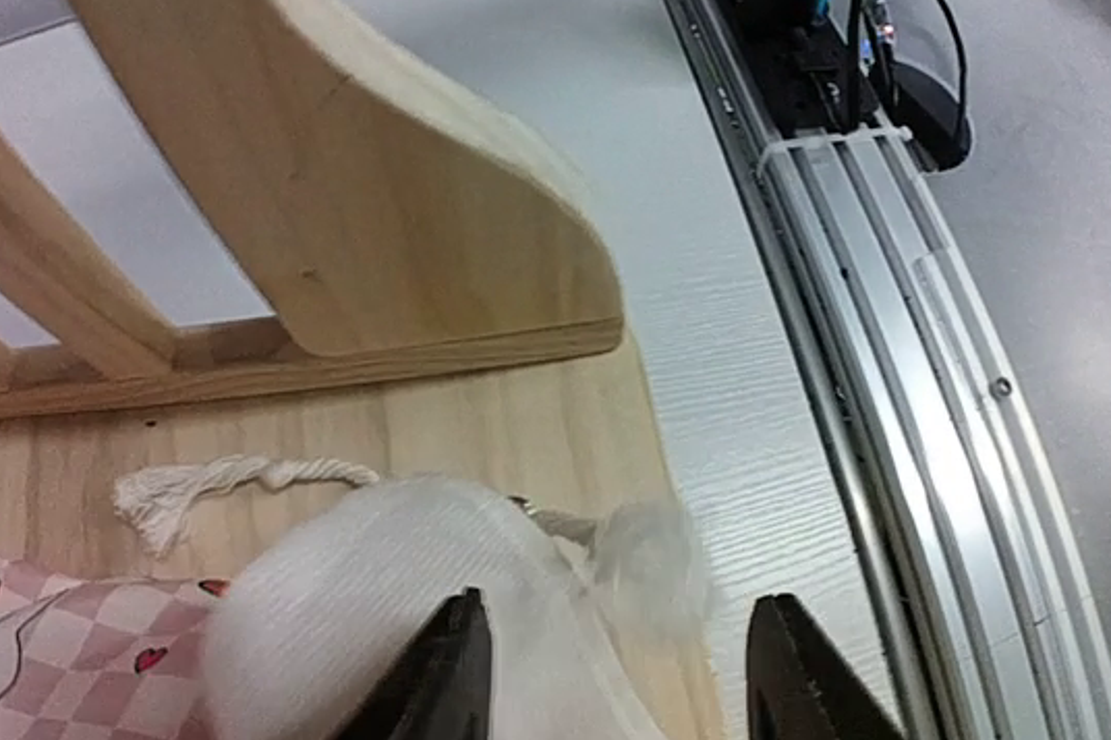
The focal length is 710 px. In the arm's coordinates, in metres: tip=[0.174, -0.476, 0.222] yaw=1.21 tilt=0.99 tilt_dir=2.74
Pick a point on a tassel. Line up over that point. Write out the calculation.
Tassel: pixel (154, 498)
Spot straight below the gripper: (602, 645)
Error right in the picture ≈ -0.152 m
Error up in the picture ≈ 0.031 m
Picture right, in the arm's axes = (cos(yaw), sin(yaw)) = (cos(1.21), sin(1.21)) = (0.353, 0.936)
Picture up, in the arm's axes = (-sin(yaw), cos(yaw)) = (-0.936, 0.353)
Move = error right × picture right + error up × picture up = -0.152 × (0.353, 0.936) + 0.031 × (-0.936, 0.353) = (-0.083, -0.131) m
New position = tip + move = (0.174, -0.476) + (-0.083, -0.131) = (0.091, -0.607) m
Distance to move = √((-0.083)² + (-0.131)²) = 0.155 m
Lined up before moving (within 0.02 m)? 0.155 ≥ 0.02, so no
